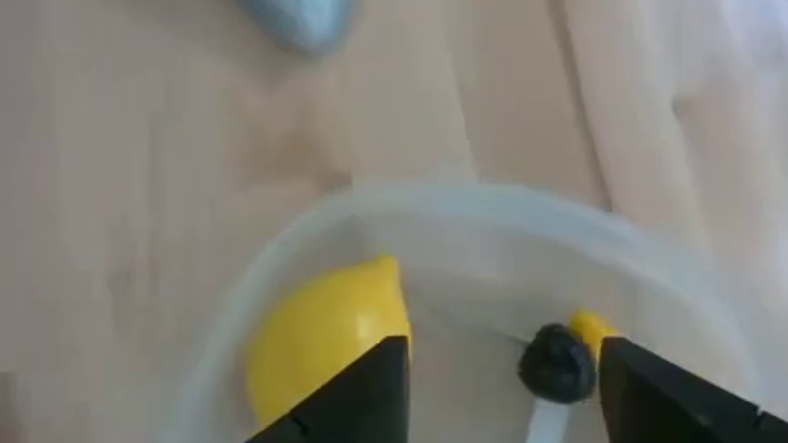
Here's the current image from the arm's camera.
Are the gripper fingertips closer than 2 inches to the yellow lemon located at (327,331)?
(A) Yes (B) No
B
